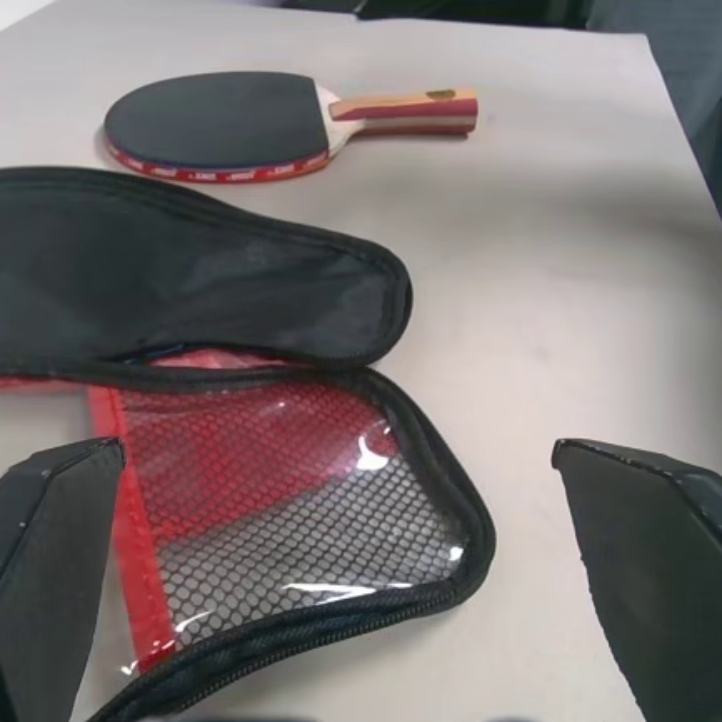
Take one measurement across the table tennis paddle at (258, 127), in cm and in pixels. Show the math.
Real size ~ 24.1 cm
Endpoints: (105, 127), (474, 127)
Apparent size = 474 - 105 = 369 px
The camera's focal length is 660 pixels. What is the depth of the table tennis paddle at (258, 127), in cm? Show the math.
Distance from the camera = focal length * real size / apparent size = 660 * 24.1 / 369 = 43.1 cm
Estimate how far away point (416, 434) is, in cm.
24.3
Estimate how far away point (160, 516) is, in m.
0.209
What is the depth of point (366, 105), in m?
0.430
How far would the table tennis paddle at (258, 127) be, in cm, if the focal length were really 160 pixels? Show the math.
Distance from the camera = focal length * real size / apparent size = 160 * 24.1 / 369 = 10.4 cm
